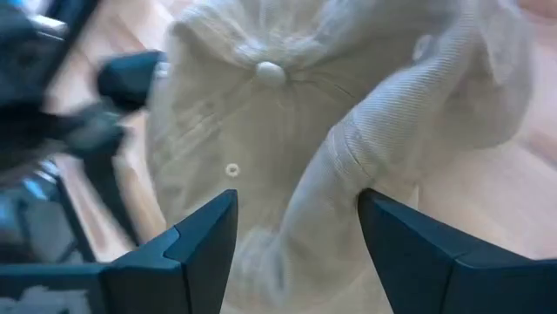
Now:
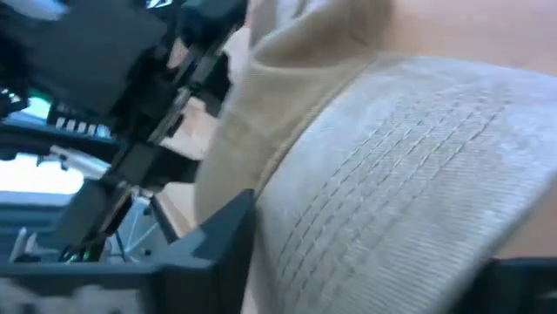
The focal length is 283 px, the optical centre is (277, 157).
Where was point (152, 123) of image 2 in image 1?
moved
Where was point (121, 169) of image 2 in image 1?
moved
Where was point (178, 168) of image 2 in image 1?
moved
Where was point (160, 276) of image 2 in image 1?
on the gripper
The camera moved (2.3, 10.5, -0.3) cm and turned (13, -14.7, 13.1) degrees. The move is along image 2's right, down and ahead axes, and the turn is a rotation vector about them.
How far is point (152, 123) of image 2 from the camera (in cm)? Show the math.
Same point in image 1: it moved, so can't triangulate
Estimated depth ≈ 17.9 cm
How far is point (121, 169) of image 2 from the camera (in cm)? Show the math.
Same point in image 1: it moved, so can't triangulate
Estimated depth ≈ 17.2 cm
